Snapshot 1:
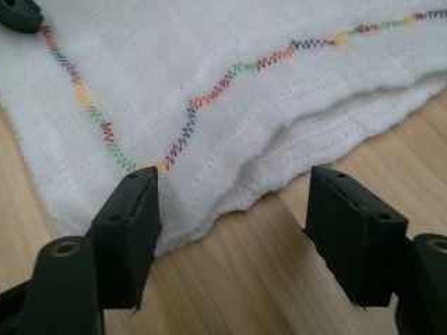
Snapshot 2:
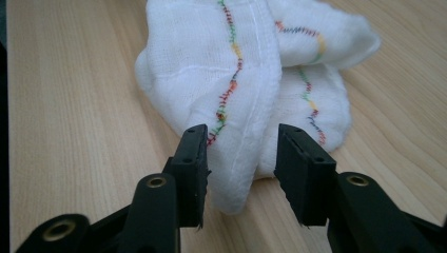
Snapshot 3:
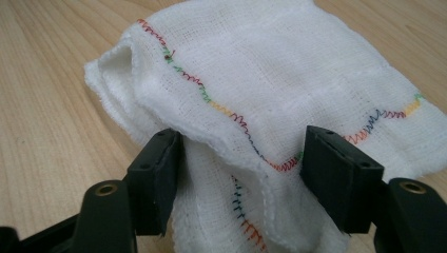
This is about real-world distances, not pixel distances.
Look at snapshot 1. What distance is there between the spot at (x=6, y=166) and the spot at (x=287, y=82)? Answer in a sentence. The spot at (x=6, y=166) and the spot at (x=287, y=82) sit about 119 mm from each other.
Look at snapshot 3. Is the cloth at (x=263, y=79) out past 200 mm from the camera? No.
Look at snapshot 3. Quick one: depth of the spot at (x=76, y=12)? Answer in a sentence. The spot at (x=76, y=12) appears at a camera distance of 153 mm.
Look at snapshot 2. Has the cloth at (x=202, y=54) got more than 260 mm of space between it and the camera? No.
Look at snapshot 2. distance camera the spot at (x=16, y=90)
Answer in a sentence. The z-distance from the camera to the spot at (x=16, y=90) is 166 mm.
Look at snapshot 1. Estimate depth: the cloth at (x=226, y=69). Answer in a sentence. The depth at the cloth at (x=226, y=69) is 131 mm.
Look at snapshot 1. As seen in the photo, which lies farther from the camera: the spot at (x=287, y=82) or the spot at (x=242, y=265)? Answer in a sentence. In terms of distance to the camera, between the spot at (x=287, y=82) and the spot at (x=242, y=265) the larger belongs to the spot at (x=287, y=82).
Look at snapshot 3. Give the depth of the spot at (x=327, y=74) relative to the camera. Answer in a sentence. The depth at the spot at (x=327, y=74) is 124 mm.
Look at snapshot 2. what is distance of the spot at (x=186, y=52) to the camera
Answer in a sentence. The distance from the camera to the spot at (x=186, y=52) comes out to 137 mm.
